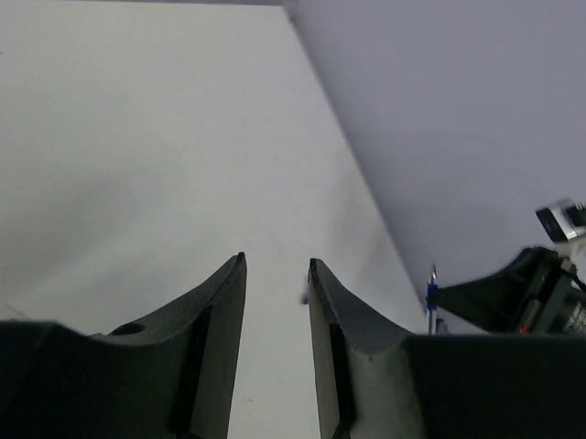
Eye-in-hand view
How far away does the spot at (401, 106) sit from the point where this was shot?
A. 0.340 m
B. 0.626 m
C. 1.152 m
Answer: B
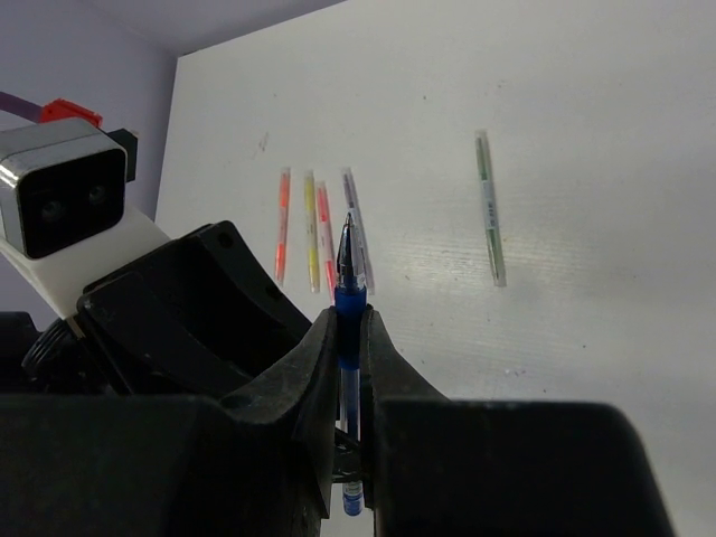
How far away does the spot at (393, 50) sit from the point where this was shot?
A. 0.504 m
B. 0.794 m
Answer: A
